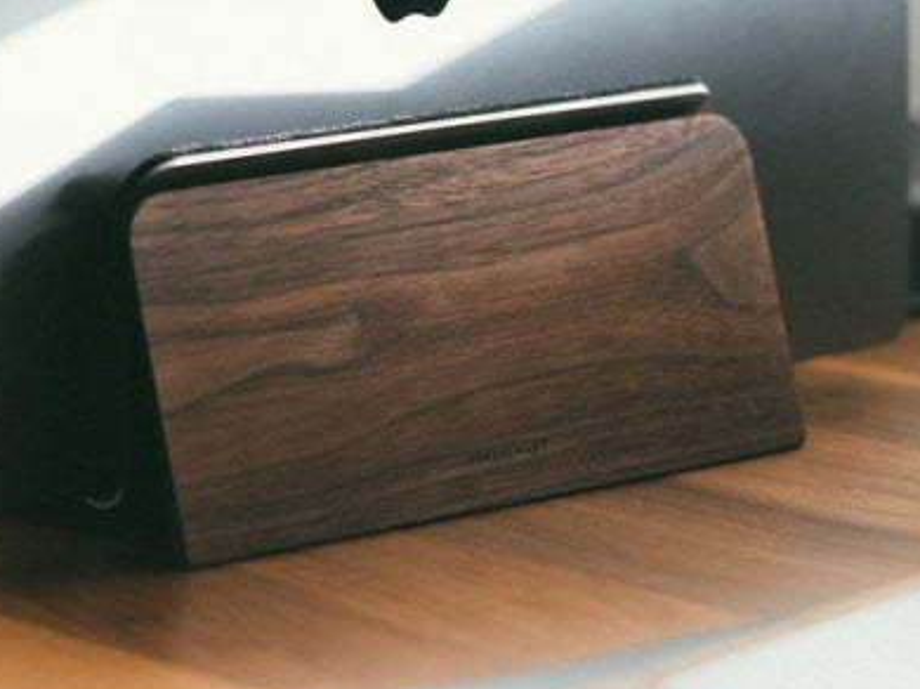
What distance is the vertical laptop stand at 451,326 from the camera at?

1.179 m.

